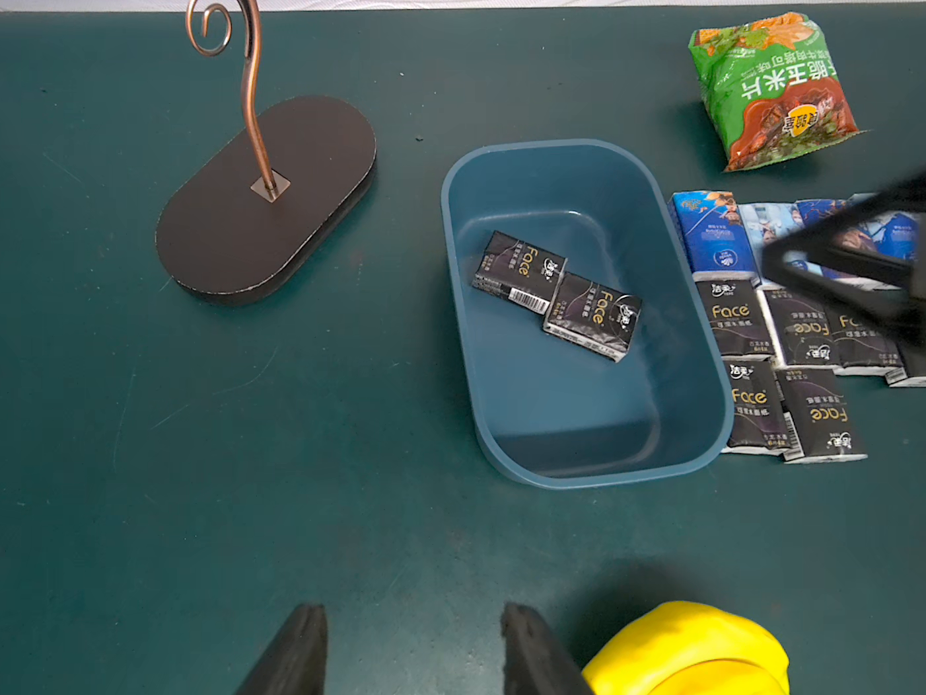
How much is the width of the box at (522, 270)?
6.1 cm, roughly.
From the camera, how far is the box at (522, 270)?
The camera is 34.7 cm from the box at (522, 270).
